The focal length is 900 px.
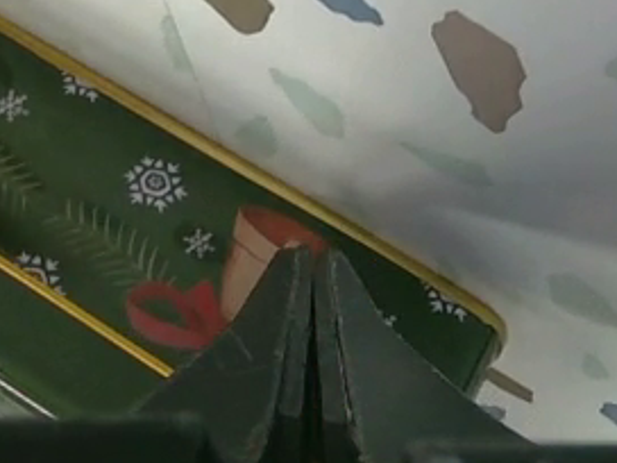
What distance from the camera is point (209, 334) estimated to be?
6.05 inches

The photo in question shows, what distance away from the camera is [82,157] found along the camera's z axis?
0.541ft

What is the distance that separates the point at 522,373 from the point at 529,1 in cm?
9.7

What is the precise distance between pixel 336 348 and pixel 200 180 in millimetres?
74

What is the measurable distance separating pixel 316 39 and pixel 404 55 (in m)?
0.015

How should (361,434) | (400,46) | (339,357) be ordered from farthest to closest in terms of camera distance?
(400,46) → (339,357) → (361,434)

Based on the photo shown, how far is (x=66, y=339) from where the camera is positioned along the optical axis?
14.7cm

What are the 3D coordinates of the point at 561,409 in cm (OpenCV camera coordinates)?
(5.2, 3.6, 18.4)

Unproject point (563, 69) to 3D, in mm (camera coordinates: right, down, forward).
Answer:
(32, -20, 109)

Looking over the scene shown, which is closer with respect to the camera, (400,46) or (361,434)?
(361,434)

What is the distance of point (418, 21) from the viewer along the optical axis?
11.6cm

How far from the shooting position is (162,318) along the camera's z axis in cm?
15.3

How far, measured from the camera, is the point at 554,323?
0.159 meters

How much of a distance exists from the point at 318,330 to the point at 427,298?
58 mm

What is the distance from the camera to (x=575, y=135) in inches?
4.62

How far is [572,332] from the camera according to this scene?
15.7 centimetres

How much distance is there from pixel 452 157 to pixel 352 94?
0.059ft

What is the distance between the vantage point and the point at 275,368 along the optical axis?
0.093 m

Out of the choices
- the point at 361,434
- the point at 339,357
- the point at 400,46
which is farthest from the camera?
the point at 400,46

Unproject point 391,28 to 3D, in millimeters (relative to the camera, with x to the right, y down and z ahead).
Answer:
(11, -28, 119)

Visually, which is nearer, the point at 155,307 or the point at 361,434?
the point at 361,434

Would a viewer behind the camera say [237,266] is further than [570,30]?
Yes

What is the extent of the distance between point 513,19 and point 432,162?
0.120ft
